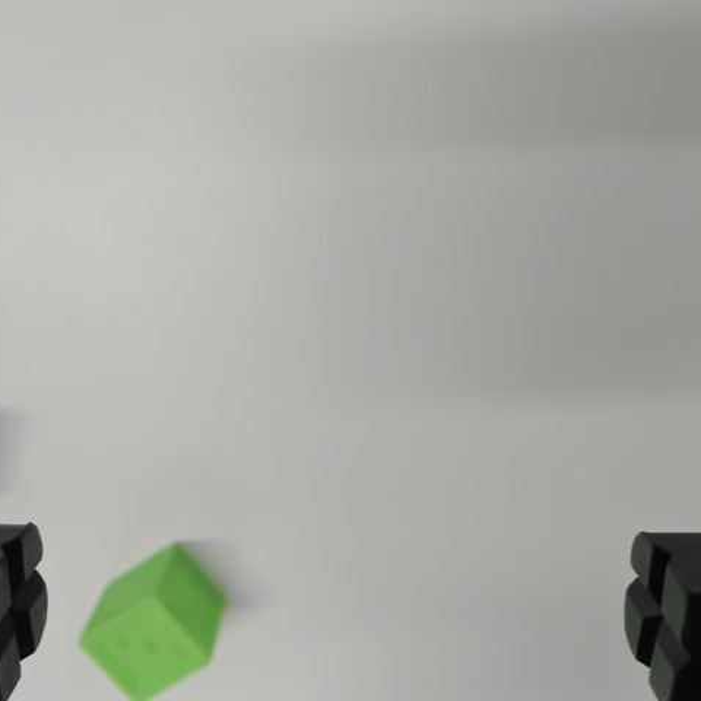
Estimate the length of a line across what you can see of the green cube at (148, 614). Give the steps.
Actual size ≈ 7.5 cm
Endpoints: (119, 577), (194, 673)
Size in the image = √((194 − 119)² + (673 − 577)²) = 122 px
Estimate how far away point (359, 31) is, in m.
0.37
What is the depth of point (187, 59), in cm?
37.2
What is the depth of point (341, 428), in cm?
43.3
